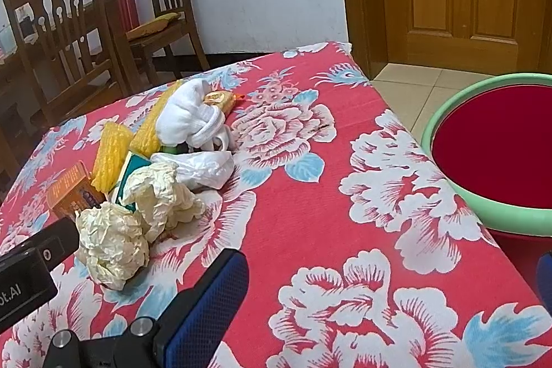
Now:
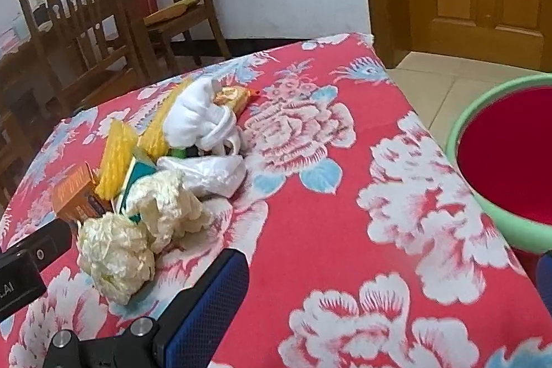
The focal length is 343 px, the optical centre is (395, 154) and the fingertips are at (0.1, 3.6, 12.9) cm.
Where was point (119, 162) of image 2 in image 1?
[115, 156]
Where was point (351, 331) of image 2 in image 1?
[337, 302]
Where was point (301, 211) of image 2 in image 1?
[286, 199]
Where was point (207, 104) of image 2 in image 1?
[198, 103]
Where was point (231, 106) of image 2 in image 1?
[219, 107]
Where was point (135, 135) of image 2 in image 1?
[129, 133]
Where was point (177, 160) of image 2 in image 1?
[170, 155]
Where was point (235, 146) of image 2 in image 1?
[224, 143]
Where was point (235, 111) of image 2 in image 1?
[223, 111]
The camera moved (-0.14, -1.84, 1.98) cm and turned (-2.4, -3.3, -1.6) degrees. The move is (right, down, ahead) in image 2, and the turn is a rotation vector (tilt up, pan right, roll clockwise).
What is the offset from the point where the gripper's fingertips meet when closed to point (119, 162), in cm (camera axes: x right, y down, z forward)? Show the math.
Match in image 1: (115, 156)
Lens distortion: too large to triangulate
Depth by eye: about 19.2 cm
Right of the camera: about -20.4 cm
Down from the camera: about 0.6 cm
Offset = (right, down, depth) - fingertips = (-20.4, 0.6, 19.2) - (0.1, 3.6, 12.9) = (-20.5, -3.0, 6.3) cm
Would closing now pinch that exact spot? no
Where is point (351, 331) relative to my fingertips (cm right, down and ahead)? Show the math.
Match in image 1: (337, 302)
Lens distortion: too large to triangulate
Depth by eye: about 16.1 cm
Right of the camera: about -2.3 cm
Down from the camera: about 9.3 cm
Offset = (right, down, depth) - fingertips = (-2.3, 9.3, 16.1) - (0.1, 3.6, 12.9) = (-2.4, 5.7, 3.2) cm
Would closing now pinch that exact spot? no
